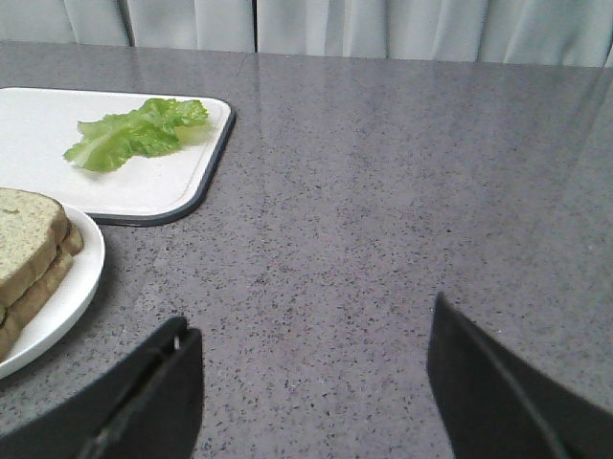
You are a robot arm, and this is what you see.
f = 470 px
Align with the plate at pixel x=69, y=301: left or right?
Left.

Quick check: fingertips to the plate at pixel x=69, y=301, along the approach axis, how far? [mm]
About 185 mm.

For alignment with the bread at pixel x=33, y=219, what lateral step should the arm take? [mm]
Left: 198 mm.

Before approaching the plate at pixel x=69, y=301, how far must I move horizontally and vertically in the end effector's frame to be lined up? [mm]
Left: 164 mm and down: 96 mm.

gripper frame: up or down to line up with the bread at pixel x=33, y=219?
Down.

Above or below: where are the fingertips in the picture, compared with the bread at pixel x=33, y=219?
Below.

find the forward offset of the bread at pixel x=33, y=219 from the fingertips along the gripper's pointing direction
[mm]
About 219 mm.

